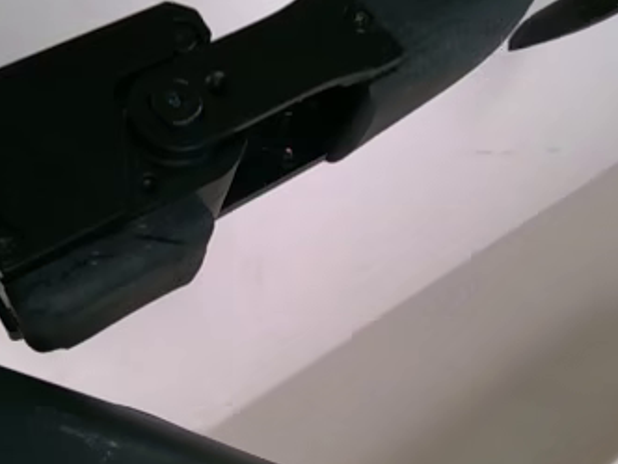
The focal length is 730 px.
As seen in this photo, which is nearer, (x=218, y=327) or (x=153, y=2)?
(x=153, y=2)

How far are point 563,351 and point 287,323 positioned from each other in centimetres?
51.9

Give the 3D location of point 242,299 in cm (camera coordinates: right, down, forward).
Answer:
(-5.1, 5.1, 55.1)

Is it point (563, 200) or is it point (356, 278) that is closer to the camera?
point (356, 278)

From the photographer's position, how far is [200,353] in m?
0.57

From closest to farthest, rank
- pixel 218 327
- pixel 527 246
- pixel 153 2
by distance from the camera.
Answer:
pixel 153 2 < pixel 218 327 < pixel 527 246

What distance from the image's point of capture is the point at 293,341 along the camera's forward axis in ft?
2.26

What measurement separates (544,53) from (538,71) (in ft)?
0.07

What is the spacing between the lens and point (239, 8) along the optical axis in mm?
335

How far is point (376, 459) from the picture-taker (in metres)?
0.94

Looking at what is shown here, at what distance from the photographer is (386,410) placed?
3.046 ft

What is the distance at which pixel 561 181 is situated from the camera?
89.3 centimetres

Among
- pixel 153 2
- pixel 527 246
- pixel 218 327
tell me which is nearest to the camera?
pixel 153 2

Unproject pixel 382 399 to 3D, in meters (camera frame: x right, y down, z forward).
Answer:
(0.091, 0.211, 0.918)

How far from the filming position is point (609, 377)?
1006mm

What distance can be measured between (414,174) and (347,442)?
16.91 inches

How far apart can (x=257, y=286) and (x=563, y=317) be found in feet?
2.00

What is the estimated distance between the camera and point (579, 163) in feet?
2.92

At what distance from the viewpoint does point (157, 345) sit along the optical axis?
20.16 inches

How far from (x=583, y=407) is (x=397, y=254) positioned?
452 mm

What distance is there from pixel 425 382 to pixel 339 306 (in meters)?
0.32

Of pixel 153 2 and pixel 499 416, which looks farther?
pixel 499 416

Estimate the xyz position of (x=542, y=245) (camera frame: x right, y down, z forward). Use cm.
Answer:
(29.9, 1.9, 97.1)
